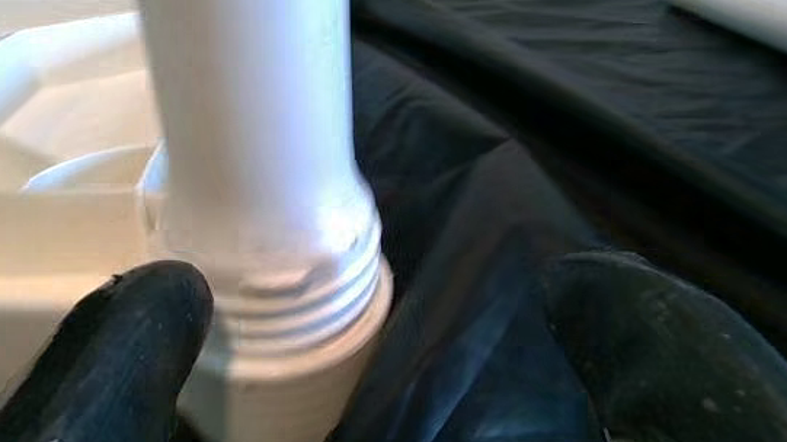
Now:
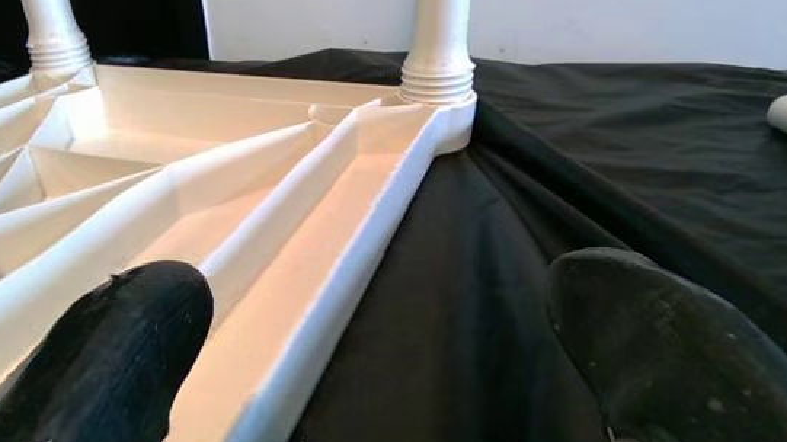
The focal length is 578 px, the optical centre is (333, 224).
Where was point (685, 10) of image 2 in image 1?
out of view
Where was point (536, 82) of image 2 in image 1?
out of view
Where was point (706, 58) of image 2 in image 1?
out of view
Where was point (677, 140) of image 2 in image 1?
[588, 17]
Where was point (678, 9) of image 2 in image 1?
out of view
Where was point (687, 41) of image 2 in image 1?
out of view
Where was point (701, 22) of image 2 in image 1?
out of view
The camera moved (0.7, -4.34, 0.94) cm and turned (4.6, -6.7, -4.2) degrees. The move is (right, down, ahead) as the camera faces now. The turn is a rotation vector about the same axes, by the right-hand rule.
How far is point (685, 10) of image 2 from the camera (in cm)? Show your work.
Match in image 1: out of view, so can't triangulate
Depth by eye ≈ 54.8 cm
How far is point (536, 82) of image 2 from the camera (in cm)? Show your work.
Match in image 1: out of view, so can't triangulate
Depth by eye ≈ 49.1 cm
